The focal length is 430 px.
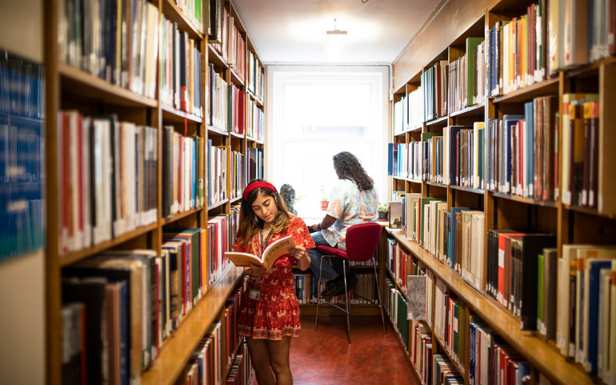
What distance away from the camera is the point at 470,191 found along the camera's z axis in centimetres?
249

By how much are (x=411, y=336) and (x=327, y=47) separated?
2450mm

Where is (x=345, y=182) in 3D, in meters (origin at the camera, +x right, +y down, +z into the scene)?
(0.34, -0.10, 3.96)

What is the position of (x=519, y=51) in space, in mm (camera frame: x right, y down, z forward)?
(879, -585, 1775)

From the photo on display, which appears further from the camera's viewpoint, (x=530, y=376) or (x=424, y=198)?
(x=424, y=198)

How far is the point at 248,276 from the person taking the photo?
3.00m

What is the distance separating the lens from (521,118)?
183cm

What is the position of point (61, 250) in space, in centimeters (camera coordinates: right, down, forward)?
(-51, 12, 88)

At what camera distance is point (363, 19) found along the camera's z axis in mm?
3491

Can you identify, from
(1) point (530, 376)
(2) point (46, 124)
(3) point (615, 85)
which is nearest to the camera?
(2) point (46, 124)

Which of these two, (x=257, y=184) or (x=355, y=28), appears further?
(x=355, y=28)

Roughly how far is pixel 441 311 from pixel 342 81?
3.49 meters

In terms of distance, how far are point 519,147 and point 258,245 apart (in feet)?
4.53

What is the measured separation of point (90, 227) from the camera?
3.28ft

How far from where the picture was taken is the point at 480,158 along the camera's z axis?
2156 mm

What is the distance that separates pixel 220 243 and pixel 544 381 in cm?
167

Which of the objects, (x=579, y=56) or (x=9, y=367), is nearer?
(x=9, y=367)

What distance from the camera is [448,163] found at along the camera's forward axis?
8.65 ft

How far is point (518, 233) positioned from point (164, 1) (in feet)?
5.58

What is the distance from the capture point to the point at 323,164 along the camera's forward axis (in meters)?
5.43

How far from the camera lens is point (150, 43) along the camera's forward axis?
53.3 inches

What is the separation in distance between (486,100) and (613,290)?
118 centimetres

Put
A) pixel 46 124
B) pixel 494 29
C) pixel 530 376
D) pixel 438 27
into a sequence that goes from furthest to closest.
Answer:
pixel 438 27
pixel 494 29
pixel 530 376
pixel 46 124
